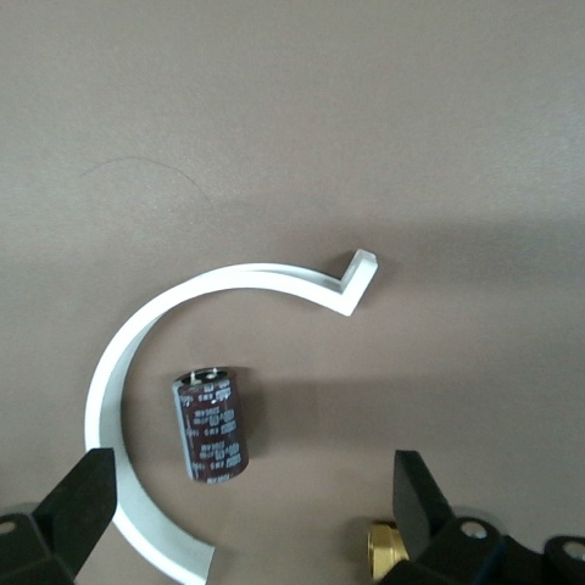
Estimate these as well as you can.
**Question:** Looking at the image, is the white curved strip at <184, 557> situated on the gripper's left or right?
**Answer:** left

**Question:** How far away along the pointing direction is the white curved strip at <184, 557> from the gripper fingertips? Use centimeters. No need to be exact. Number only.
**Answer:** 6

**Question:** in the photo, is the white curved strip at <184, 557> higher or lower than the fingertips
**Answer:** lower

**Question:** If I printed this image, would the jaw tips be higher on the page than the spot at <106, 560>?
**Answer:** yes

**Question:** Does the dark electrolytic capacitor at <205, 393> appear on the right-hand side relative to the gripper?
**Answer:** no

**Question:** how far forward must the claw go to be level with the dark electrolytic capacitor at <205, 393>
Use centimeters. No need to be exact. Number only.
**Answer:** 5

